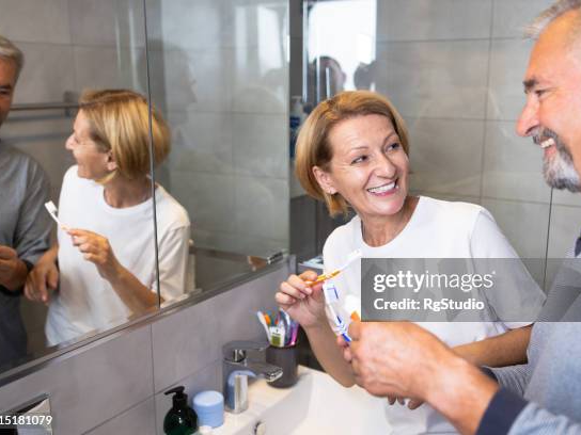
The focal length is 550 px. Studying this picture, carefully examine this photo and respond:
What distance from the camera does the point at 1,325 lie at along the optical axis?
104 cm

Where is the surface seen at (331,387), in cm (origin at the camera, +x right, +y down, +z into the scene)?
(11, 47, 153)

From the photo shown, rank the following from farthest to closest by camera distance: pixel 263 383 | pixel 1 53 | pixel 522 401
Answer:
pixel 263 383 > pixel 1 53 > pixel 522 401

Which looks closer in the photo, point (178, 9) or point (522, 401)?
point (522, 401)

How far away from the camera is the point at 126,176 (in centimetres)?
128

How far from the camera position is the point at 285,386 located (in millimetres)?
1503

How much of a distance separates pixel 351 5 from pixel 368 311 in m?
0.88

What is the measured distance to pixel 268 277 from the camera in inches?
62.2

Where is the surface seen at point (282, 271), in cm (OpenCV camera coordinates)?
(-2, 16, 163)

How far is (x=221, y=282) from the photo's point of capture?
1471 mm

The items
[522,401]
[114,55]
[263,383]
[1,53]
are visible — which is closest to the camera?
[522,401]

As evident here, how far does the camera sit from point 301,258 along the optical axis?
169 cm

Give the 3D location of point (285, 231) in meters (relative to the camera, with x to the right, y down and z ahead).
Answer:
(-0.01, 0.04, 1.69)

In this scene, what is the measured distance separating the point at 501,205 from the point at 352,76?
548 millimetres

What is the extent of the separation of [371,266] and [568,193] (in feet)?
1.64

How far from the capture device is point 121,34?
4.10ft

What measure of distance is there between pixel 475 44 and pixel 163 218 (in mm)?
879

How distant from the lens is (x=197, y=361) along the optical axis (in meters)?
1.35

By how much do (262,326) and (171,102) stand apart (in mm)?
658

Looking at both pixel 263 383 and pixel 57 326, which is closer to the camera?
pixel 57 326

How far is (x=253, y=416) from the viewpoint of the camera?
137cm

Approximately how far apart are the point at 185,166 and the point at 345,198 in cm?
48

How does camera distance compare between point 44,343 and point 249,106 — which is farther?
point 249,106
